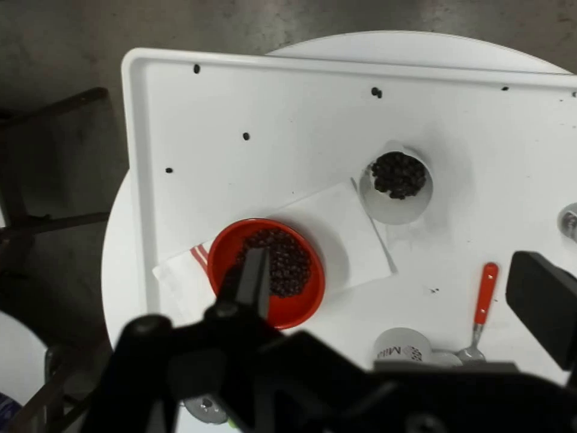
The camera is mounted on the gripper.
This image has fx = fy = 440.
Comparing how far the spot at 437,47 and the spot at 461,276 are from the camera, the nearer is the spot at 437,47.
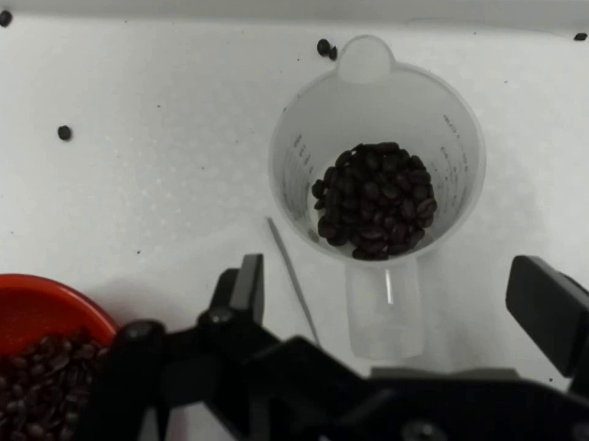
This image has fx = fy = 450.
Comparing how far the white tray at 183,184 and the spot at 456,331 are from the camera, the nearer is the spot at 456,331.
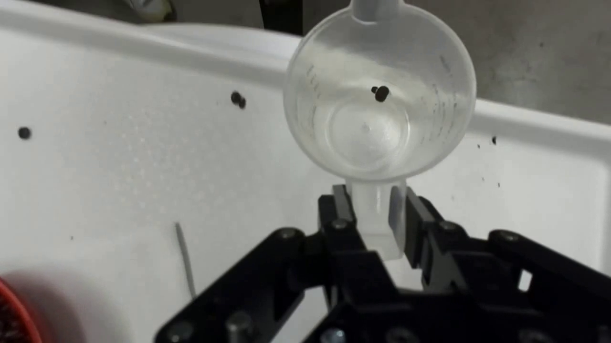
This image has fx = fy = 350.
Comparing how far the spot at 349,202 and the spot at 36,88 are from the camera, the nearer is the spot at 349,202.
